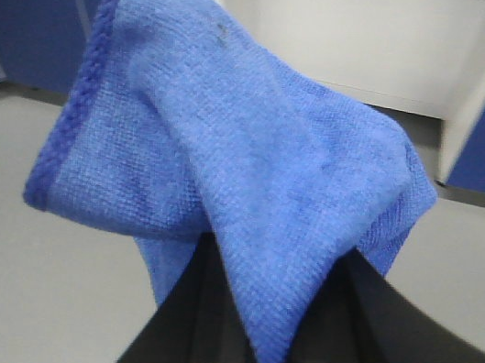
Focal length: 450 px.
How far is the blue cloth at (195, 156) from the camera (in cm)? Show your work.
Actual size: about 7.2 cm
Edges: (78, 74), (338, 257)
Apparent size = sqrt((338 - 78)^2 + (257 - 74)^2) = 318 px
Distance from the camera = focal length * actual size / apparent size = 450 * 7.2 / 318 = 10.2 cm
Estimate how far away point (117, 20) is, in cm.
10.7
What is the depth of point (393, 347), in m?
0.066
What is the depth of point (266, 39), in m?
1.597
